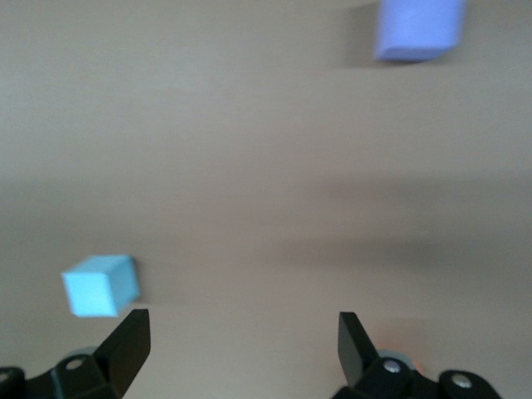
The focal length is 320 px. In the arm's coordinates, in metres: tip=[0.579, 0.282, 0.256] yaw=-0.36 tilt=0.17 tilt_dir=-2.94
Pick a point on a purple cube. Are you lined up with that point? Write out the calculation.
Purple cube: at (418, 28)
Where the gripper would land: (286, 205)
Gap right in the image ≈ 0.129 m
Gap up in the image ≈ 0.186 m
Image right, in the arm's axes = (cos(yaw), sin(yaw)) = (cos(-0.36), sin(-0.36)) = (0.936, -0.352)
Image up, in the arm's axes = (-sin(yaw), cos(yaw)) = (0.352, 0.936)
Move = gap right × image right + gap up × image up = 0.129 × (0.936, -0.352) + 0.186 × (0.352, 0.936) = (0.186, 0.129) m
Goal = tip + move = (0.579, 0.282) + (0.186, 0.129) = (0.765, 0.411) m
Length of the move = √(0.186² + 0.129²) = 0.226 m
Lined up (within 0.02 m)? 0.226 ≥ 0.02, so no
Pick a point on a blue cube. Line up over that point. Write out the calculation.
Blue cube: at (100, 285)
Where the gripper would land: (286, 205)
Gap right in the image ≈ -0.234 m
Gap up in the image ≈ -0.094 m
Image right, in the arm's axes = (cos(yaw), sin(yaw)) = (cos(-0.36), sin(-0.36)) = (0.936, -0.352)
Image up, in the arm's axes = (-sin(yaw), cos(yaw)) = (0.352, 0.936)
Move = gap right × image right + gap up × image up = -0.234 × (0.936, -0.352) + (-0.094) × (0.352, 0.936) = (-0.252, -0.006) m
Goal = tip + move = (0.579, 0.282) + (-0.252, -0.006) = (0.327, 0.276) m
Length of the move = √((-0.252)² + (-0.006)²) = 0.252 m
Lined up to begin with (within 0.02 m)? 0.252 ≥ 0.02, so no
